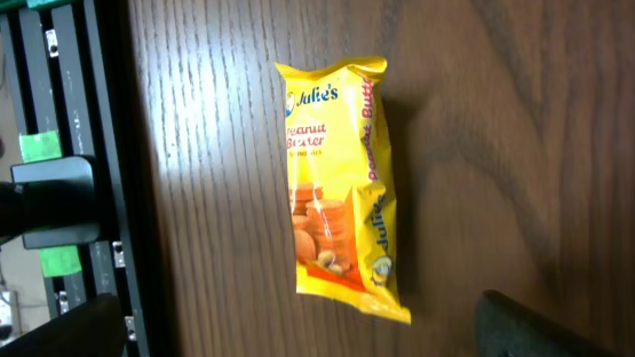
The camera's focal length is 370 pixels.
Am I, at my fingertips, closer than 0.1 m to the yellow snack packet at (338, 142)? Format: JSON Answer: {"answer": true}
